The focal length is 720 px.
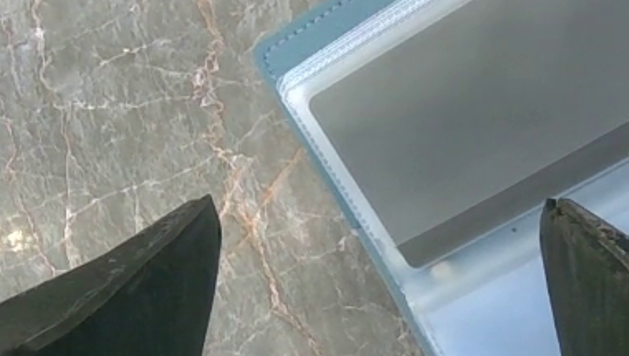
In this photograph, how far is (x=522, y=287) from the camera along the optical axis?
182 mm

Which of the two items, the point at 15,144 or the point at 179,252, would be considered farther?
the point at 15,144

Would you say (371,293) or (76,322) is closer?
(76,322)

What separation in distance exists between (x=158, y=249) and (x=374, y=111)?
0.08 metres

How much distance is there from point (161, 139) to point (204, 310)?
0.286 ft

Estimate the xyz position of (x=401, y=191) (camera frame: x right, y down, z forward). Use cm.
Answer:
(2.3, 0.3, 18.4)

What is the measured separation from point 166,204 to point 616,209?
0.13 m

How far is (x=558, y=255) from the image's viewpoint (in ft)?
0.43

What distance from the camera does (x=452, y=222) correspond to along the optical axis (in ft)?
0.60

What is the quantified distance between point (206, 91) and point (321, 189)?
0.04m

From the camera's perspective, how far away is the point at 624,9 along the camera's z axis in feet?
0.53

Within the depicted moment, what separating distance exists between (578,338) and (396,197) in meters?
0.07

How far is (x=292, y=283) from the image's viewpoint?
211mm

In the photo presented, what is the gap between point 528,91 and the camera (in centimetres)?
17.1

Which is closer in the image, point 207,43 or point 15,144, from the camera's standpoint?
point 207,43

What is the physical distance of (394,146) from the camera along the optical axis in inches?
7.14

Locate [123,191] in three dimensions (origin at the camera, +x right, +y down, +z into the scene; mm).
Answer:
(-57, 4, 222)

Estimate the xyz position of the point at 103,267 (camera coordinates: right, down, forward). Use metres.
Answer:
(-0.030, 0.013, 0.108)

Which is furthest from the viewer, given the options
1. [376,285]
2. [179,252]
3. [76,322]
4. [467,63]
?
[376,285]

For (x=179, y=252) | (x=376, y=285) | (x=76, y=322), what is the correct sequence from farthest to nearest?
(x=376, y=285) → (x=179, y=252) → (x=76, y=322)

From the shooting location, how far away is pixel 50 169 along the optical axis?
228 mm

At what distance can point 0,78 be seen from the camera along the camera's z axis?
0.751 ft

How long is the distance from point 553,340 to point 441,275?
0.109 ft
